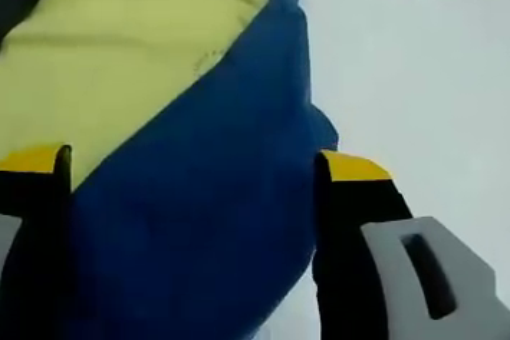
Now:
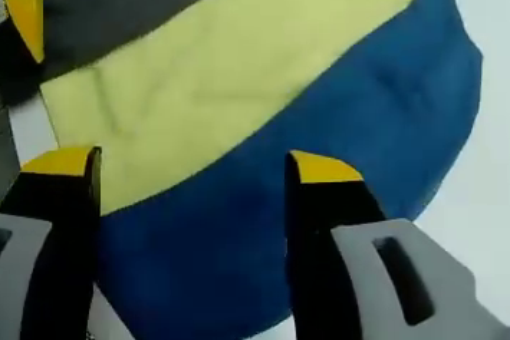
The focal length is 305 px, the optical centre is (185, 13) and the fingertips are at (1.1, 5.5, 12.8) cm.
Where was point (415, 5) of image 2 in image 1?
[236, 50]
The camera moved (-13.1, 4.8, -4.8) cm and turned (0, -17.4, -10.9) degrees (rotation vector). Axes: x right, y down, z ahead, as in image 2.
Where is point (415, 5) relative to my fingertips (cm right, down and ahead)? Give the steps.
Match in image 1: (236, 50)
Lens distortion: too large to triangulate
Depth by eye ≈ 22.8 cm
Right of the camera ≈ 21.7 cm
Down from the camera ≈ -0.8 cm
Offset = (right, down, depth) − fingertips = (21.7, -0.8, 22.8) − (1.1, 5.5, 12.8) = (20.6, -6.3, 10.0) cm
Would the fingertips close on that exact spot? no
